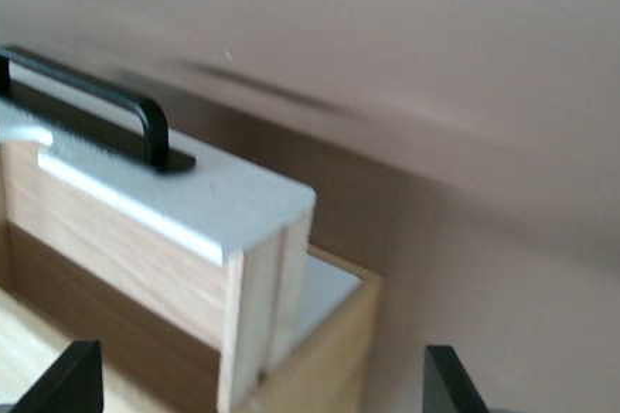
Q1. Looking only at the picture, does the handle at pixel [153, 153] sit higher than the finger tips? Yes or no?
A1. Yes.

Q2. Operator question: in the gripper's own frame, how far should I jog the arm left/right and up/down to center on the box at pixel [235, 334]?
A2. Left by 2.3 centimeters, then down by 4.3 centimeters.

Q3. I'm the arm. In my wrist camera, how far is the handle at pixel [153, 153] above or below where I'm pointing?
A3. Up by 4.5 centimeters.

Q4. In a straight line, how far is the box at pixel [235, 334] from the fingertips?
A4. 11.9 centimeters.

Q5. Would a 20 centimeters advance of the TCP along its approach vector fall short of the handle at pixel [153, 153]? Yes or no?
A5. No.

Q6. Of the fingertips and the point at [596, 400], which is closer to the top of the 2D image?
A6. The fingertips.

